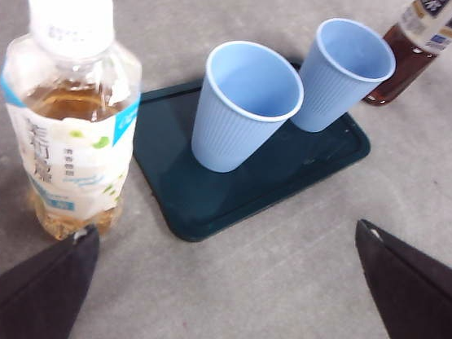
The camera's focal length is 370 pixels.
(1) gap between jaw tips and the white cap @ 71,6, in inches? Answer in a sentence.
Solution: Distance from the claw tips to the white cap @ 71,6 is estimated at 4.0 in.
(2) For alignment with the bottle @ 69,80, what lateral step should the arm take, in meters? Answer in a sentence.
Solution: Lining my fingers up with the bottle @ 69,80 takes a sideways move of 0.069 m to the left.
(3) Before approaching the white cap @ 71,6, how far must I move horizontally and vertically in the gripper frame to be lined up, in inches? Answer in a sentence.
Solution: The sideways and vertical offset from the gripper's axis to the white cap @ 71,6 is 2.4 in to the left and 2.8 in up.
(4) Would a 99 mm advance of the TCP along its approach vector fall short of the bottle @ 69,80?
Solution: Nope.
